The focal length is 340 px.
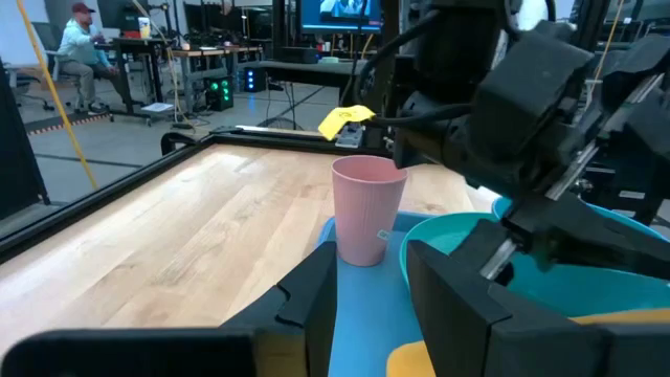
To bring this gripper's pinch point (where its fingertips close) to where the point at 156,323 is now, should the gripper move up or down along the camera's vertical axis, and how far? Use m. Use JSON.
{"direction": "down", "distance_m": 0.098}

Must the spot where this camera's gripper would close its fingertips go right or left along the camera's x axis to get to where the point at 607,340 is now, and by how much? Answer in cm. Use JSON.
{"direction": "right", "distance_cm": 1.8}

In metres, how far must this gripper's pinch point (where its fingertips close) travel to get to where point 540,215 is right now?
0.132

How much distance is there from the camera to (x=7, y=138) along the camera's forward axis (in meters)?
2.318

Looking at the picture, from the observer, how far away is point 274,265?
38.7cm

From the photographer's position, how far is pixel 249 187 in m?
0.581

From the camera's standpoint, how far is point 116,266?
1.203 feet

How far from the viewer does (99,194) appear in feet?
1.600

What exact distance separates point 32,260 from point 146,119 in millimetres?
4579

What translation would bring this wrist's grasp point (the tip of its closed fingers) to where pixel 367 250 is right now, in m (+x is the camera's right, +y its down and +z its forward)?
(0.024, 0.047, 0.270)

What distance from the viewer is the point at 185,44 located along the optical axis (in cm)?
402.1

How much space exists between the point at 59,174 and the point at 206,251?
3312mm

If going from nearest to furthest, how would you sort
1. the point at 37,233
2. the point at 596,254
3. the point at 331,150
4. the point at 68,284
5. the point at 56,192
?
the point at 596,254
the point at 68,284
the point at 37,233
the point at 331,150
the point at 56,192

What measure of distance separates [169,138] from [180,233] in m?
0.395

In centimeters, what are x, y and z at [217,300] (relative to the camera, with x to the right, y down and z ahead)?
(-11.8, 10.6, 33.0)

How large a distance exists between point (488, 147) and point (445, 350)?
0.148m

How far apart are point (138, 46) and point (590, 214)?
190.71 inches

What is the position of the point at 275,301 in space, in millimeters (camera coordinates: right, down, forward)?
(-12, 22, 68)

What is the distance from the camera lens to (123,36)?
386.5cm

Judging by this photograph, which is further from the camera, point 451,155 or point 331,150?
point 331,150

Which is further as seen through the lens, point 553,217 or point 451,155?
point 451,155

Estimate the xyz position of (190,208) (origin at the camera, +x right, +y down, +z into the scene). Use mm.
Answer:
(-217, 25, 496)

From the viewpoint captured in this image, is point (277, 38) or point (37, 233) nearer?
point (37, 233)

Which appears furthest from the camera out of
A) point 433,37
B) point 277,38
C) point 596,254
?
point 277,38

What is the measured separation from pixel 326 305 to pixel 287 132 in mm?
833

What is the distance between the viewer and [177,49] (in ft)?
12.907

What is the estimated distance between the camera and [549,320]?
0.188 feet
